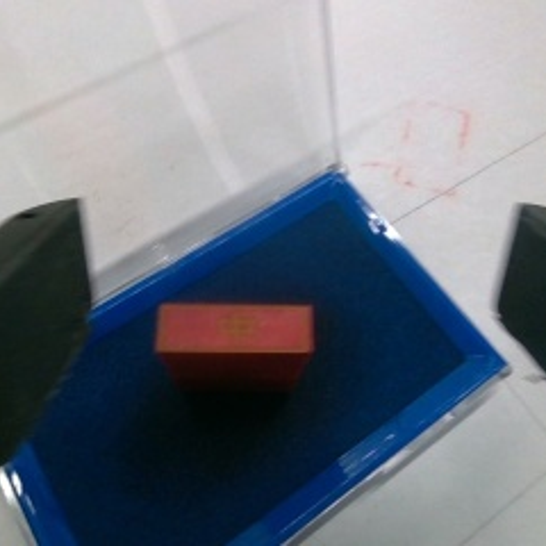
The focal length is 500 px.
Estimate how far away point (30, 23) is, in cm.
21.5
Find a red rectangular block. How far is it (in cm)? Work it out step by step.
Location: (230, 346)
Edges: (155, 348), (312, 348)
Size in pixels = 312 - 155 = 157 px
Physical size ≈ 3.3 cm
Depth = focal length × physical size / size in pixels = 500 × 3.3 / 157 = 10.5 cm
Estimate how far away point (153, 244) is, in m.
0.17
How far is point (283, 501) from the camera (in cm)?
12.8
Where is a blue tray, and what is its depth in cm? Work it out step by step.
Location: (149, 465)
Edges: (136, 282), (318, 512)
Size in pixels = √((318 - 136)² + (512 - 282)²) = 293 px
Physical size ≈ 8.2 cm
Depth = focal length × physical size / size in pixels = 500 × 8.2 / 293 = 14.0 cm
